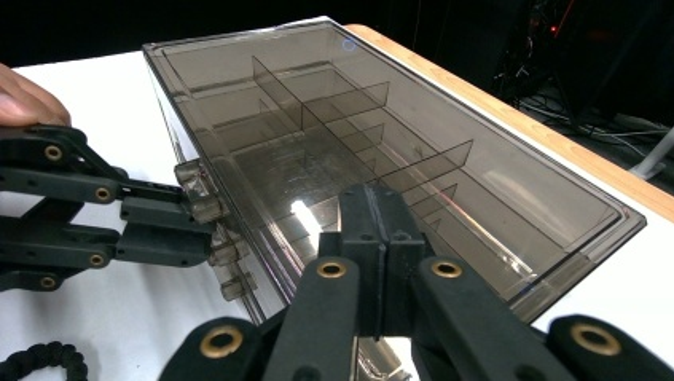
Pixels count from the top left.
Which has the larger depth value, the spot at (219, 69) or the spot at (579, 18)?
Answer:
My answer is the spot at (579, 18).
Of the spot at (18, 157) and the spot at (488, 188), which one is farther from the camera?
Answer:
The spot at (488, 188) is the farther one.
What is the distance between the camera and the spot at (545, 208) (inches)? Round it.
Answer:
The depth is 6 inches.
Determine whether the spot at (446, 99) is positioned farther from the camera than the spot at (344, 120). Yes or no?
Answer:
no
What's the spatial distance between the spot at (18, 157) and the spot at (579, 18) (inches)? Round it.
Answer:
84 inches or so.
